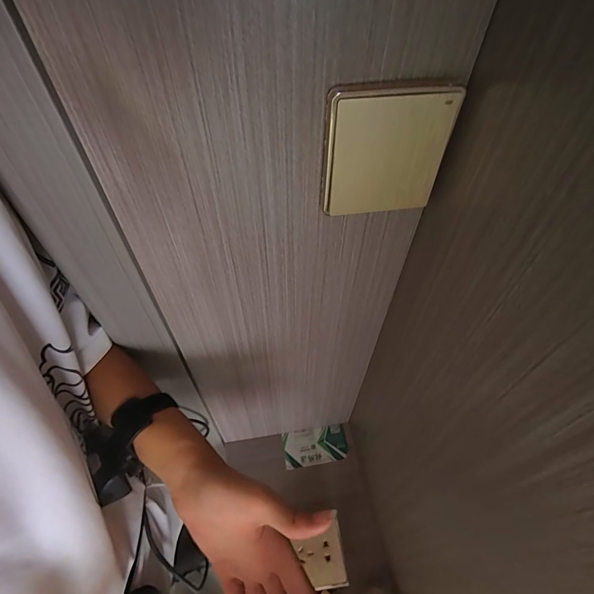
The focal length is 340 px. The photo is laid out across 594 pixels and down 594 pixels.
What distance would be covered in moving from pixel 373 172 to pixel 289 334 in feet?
0.69

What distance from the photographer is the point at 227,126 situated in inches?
8.13

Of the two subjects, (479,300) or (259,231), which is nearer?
(479,300)

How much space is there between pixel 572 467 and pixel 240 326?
28.4 centimetres

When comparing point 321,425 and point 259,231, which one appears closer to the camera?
point 259,231

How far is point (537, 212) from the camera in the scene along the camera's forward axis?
0.18m

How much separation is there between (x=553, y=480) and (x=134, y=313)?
0.34m

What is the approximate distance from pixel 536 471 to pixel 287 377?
312 mm

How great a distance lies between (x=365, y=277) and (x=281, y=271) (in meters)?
0.09

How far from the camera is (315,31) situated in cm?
18.2

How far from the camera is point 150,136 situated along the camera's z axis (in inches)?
8.02

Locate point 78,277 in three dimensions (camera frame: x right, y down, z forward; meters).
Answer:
(-0.189, -0.017, 0.291)

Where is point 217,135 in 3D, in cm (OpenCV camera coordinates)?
(-5.0, -10.0, 20.9)

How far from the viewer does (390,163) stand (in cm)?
23.1

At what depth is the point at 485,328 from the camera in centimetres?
22.5

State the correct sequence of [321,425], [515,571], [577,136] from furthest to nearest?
[321,425] → [515,571] → [577,136]

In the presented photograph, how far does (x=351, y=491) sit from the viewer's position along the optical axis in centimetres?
59.6

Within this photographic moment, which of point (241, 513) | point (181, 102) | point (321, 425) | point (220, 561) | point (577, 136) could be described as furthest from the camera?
point (321, 425)

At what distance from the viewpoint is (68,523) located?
0.821 ft

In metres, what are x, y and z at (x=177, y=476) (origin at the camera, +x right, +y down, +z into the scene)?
(-0.104, 0.157, 0.293)

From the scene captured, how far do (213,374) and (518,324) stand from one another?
1.120ft

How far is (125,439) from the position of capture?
12.57 inches

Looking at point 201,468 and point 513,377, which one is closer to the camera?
point 513,377
